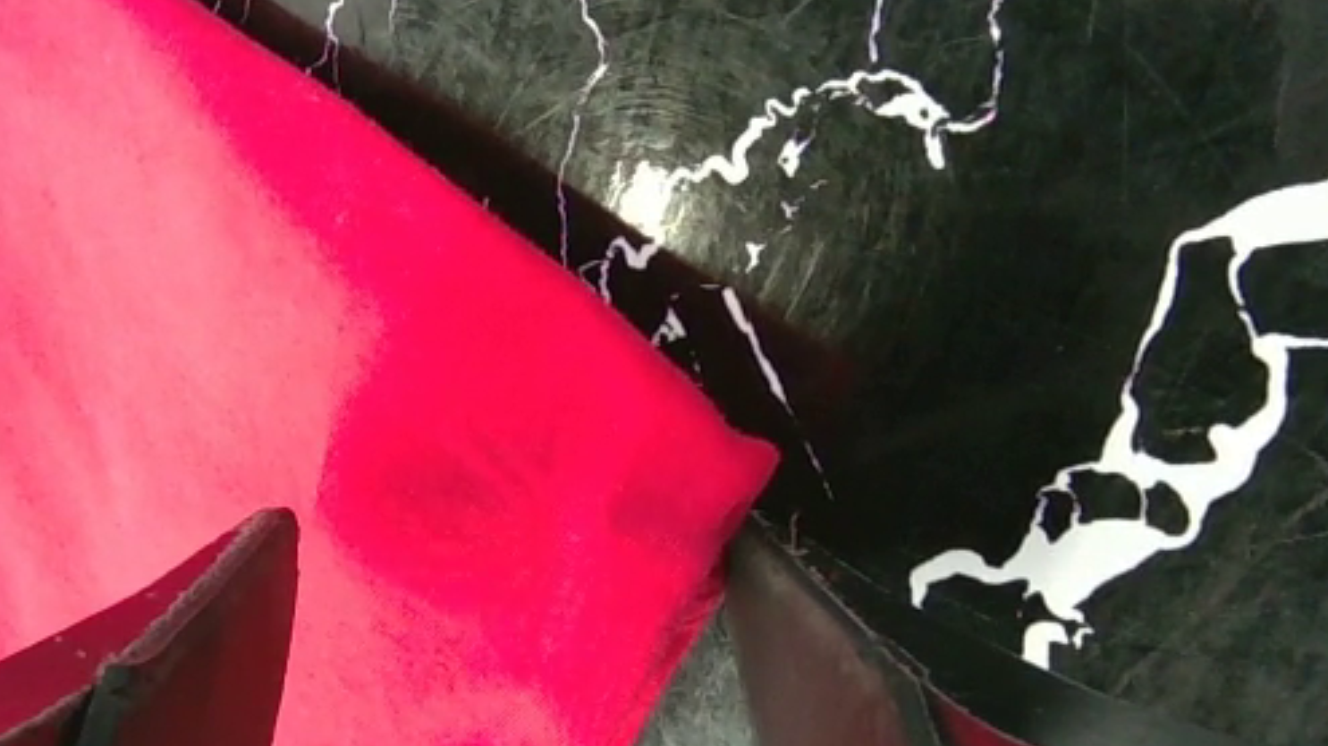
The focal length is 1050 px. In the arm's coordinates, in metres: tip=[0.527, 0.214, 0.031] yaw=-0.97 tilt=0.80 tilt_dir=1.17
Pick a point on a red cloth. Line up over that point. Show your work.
Red cloth: at (84, 288)
Spot straight below the gripper: (513, 528)
Gap right in the picture ≈ -0.086 m
Gap up in the picture ≈ 0.030 m
Picture right, in the arm's axes = (cos(yaw), sin(yaw)) = (cos(-0.97), sin(-0.97)) = (0.565, -0.825)
Picture up, in the arm's axes = (-sin(yaw), cos(yaw)) = (0.825, 0.565)
Move = gap right × picture right + gap up × picture up = -0.086 × (0.565, -0.825) + 0.030 × (0.825, 0.565) = (-0.024, 0.088) m
New position = tip + move = (0.527, 0.214) + (-0.024, 0.088) = (0.503, 0.302) m
Distance to move = √((-0.024)² + 0.088²) = 0.091 m
Lined up already (within 0.02 m)? 0.091 ≥ 0.02, so no
